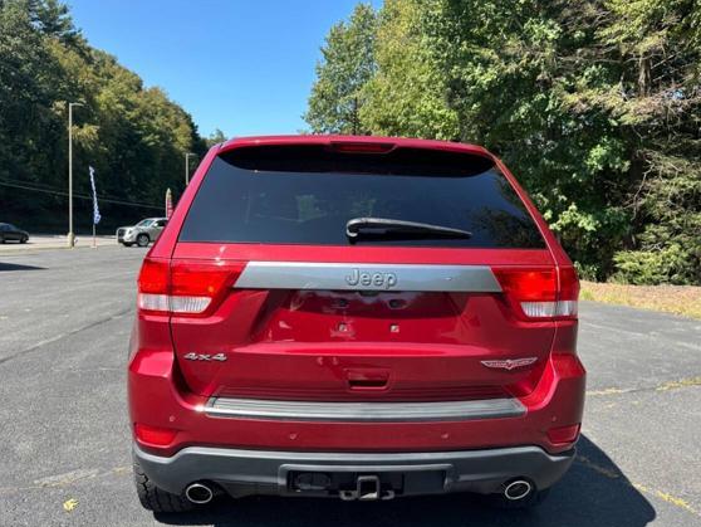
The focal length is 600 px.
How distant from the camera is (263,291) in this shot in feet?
7.47

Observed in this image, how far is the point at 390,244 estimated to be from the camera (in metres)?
2.38

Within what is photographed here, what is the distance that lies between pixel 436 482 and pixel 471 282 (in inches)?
31.2

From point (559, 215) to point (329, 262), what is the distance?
50.1 ft

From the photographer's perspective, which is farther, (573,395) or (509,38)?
(509,38)

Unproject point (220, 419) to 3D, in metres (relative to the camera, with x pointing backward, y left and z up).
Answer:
(-2.26, 0.49, -0.59)

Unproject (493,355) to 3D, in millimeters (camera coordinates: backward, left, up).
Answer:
(-2393, -565, -364)

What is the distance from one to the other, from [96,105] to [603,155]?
6234 centimetres

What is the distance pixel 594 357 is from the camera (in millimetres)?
6902

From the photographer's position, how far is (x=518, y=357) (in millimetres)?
2432

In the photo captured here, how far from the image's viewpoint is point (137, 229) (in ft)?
125

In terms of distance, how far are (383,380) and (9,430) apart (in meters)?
3.21

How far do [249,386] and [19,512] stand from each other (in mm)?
1730

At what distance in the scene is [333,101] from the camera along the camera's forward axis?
132ft

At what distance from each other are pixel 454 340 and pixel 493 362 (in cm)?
19

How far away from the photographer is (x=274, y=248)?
2.32 meters

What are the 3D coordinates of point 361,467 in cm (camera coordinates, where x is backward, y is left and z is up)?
(-227, -4, -77)

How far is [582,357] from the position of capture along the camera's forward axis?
686 centimetres

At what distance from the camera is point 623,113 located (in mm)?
14233

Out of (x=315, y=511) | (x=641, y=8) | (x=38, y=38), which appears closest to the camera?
(x=315, y=511)

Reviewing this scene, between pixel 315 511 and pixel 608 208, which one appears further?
pixel 608 208

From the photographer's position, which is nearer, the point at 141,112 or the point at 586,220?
the point at 586,220

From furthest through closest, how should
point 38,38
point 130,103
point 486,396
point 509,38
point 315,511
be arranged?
point 130,103, point 38,38, point 509,38, point 315,511, point 486,396
